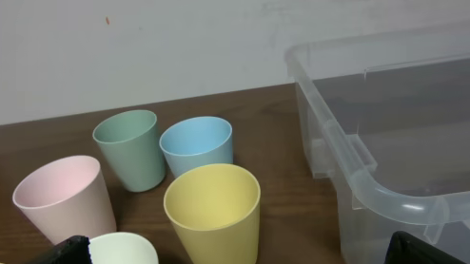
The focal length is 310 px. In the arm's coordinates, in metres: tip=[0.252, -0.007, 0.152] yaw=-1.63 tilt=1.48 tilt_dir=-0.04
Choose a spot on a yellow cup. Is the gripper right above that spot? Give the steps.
Yellow cup: at (212, 197)
Spot straight below the gripper: below the picture
Gap right in the picture ≈ -0.031 m
Gap up in the picture ≈ 0.151 m
Picture right, in the arm's axes = (cos(yaw), sin(yaw)) = (cos(-1.63), sin(-1.63)) = (-0.059, -0.998)
Picture up, in the arm's axes = (-sin(yaw), cos(yaw)) = (0.998, -0.059)
Move = gap right × picture right + gap up × picture up = -0.031 × (-0.059, -0.998) + 0.151 × (0.998, -0.059) = (0.153, 0.022) m
Target = tip + move = (0.252, -0.007) + (0.153, 0.022) = (0.405, 0.015) m
Length of the move = √(0.153² + 0.022²) = 0.155 m
Lined up (within 0.02 m)? 0.155 ≥ 0.02, so no
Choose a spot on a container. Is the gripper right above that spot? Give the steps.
Container: at (417, 96)
Spot straight below the gripper: below the picture
Gap right in the picture ≈ 0.225 m
Gap up in the picture ≈ 0.305 m
Picture right, in the arm's axes = (cos(yaw), sin(yaw)) = (cos(-1.63), sin(-1.63)) = (-0.059, -0.998)
Picture up, in the arm's axes = (-sin(yaw), cos(yaw)) = (0.998, -0.059)
Move = gap right × picture right + gap up × picture up = 0.225 × (-0.059, -0.998) + 0.305 × (0.998, -0.059) = (0.291, -0.243) m
Target = tip + move = (0.252, -0.007) + (0.291, -0.243) = (0.543, -0.250) m
Length of the move = √(0.291² + (-0.243)²) = 0.379 m
Lined up (within 0.02 m)? 0.379 ≥ 0.02, so no
